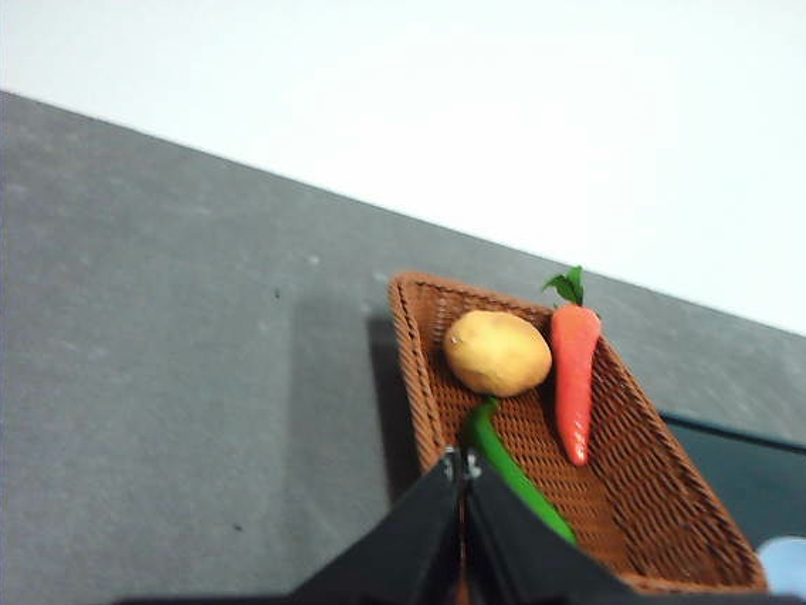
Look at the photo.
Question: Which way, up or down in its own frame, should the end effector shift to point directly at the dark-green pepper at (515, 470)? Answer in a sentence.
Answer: In the gripper's own frame, the vertical direction toward the dark-green pepper at (515, 470) is down.

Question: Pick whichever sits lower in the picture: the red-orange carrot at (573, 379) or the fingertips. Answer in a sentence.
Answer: The fingertips are lower in the picture.

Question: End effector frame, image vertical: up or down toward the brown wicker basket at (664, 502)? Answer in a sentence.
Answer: To point right at the brown wicker basket at (664, 502), the image-frame shift for the gripper is down.

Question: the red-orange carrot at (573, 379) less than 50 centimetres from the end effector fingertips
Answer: Yes

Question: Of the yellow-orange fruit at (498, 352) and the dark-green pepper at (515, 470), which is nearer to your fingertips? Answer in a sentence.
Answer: Considering the yellow-orange fruit at (498, 352) and the dark-green pepper at (515, 470), the one nearest the gripper tips turns out to be the dark-green pepper.

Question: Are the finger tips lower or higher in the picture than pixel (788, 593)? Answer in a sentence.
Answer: The finger tips are higher in the picture.

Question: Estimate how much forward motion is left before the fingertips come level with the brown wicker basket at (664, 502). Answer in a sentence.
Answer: Projected onto the approach axis, the distance from the fingertips to the brown wicker basket at (664, 502) comes to 23 centimetres.

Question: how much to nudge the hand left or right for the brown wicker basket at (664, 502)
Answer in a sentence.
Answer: The arm's lateral step to align the jaws with the brown wicker basket at (664, 502) is 13 centimetres to the right.

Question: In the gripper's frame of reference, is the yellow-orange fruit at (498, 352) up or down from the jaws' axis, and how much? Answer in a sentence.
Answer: The TCP, moving up or down in gripper coordinates to center on the yellow-orange fruit at (498, 352), needs to go 9 centimetres down.

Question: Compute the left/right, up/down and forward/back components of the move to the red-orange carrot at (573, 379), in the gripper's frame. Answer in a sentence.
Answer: Using the gripper's own axes, the move from the fingertips to the red-orange carrot at (573, 379) is 8 centimetres to the right, 12 centimetres down and 32 centimetres forward.

